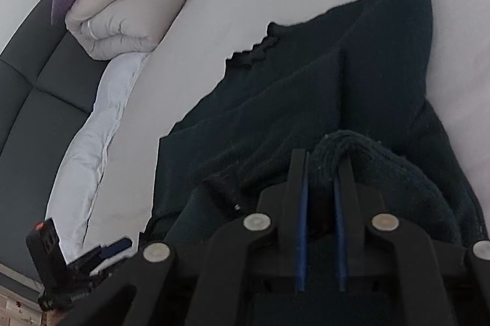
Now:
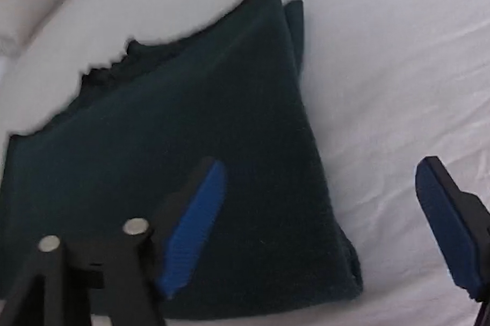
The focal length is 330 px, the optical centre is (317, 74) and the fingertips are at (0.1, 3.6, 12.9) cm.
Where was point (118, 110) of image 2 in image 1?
[264, 92]
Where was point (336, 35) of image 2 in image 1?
[463, 3]
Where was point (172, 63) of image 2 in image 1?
[313, 41]
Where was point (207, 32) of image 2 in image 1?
[344, 9]
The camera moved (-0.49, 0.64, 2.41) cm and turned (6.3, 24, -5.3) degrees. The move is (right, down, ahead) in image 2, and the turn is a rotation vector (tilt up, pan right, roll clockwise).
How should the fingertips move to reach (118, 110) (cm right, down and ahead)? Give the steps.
In image 1: (264, 92)
Lens distortion: too large to triangulate
Depth by eye ≈ 28.0 cm
Right of the camera ≈ -19.6 cm
Down from the camera ≈ 3.6 cm
Offset = (right, down, depth) - fingertips = (-19.6, 3.6, 28.0) - (0.1, 3.6, 12.9) = (-19.7, 0.0, 15.1) cm
If I closed now, would that point be between the fingertips? no
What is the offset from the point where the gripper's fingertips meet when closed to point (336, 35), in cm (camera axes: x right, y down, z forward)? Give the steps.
In image 1: (463, 3)
Lens distortion: too large to triangulate
Depth by eye ≈ 25.5 cm
Right of the camera = (x - centre x) * depth / focal length = (336 - 317) * 25.5 / 330 = 1.5 cm
Down from the camera = (y - centre y) * depth / focal length = (35 - 74) * 25.5 / 330 = -3.0 cm
Offset = (right, down, depth) - fingertips = (1.5, -3.0, 25.5) - (0.1, 3.6, 12.9) = (1.4, -6.6, 12.6) cm
If I closed now, would that point be between the fingertips? no
